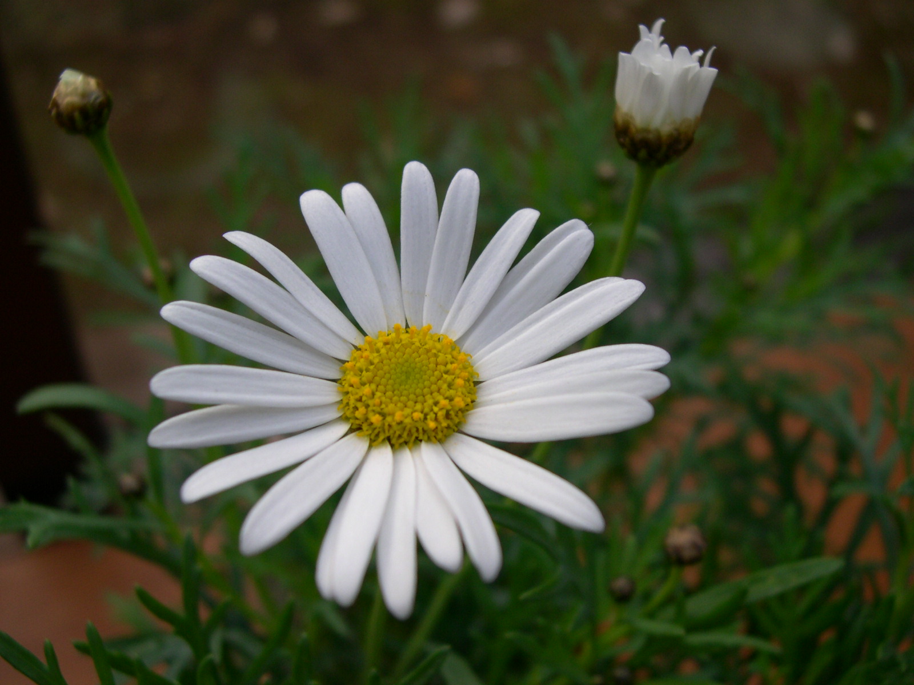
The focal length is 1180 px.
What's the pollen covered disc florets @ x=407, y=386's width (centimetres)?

1.5 centimetres

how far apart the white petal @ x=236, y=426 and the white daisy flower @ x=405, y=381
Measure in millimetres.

21 millimetres

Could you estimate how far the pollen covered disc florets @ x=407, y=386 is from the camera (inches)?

5.1 inches

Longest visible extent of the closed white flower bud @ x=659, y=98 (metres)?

0.015 metres

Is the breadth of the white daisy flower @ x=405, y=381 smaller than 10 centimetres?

yes

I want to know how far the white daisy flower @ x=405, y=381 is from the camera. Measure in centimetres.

13.0 centimetres

